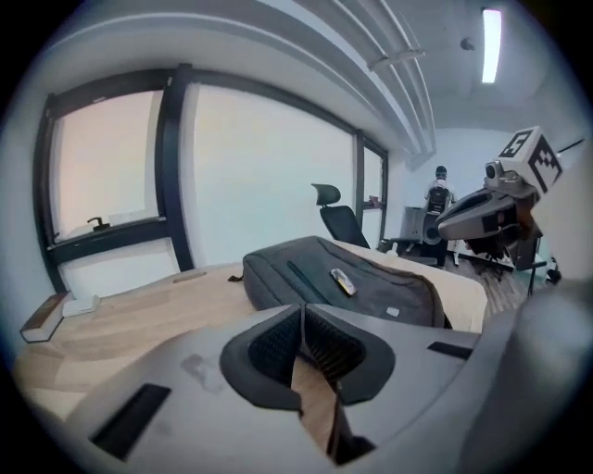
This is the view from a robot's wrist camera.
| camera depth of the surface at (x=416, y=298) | 8.9 in |
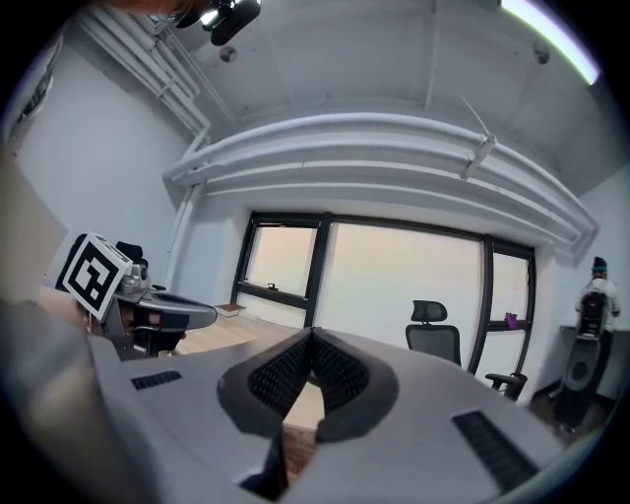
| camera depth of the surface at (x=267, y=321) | 40.6 in |
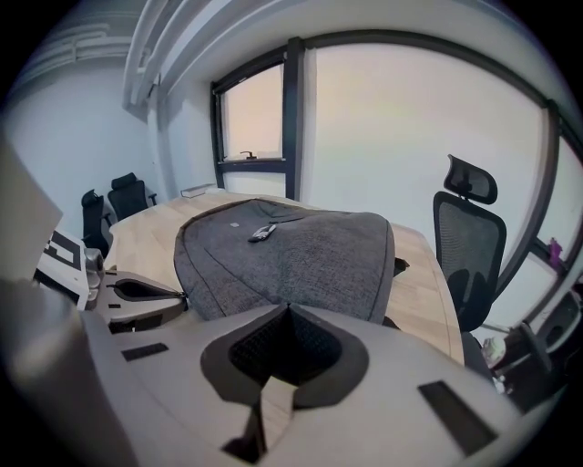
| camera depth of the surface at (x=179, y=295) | 5.8 in |
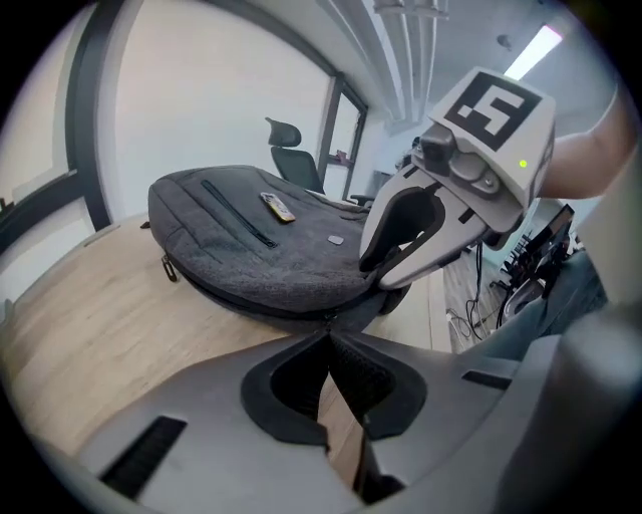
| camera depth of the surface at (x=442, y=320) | 6.6 in |
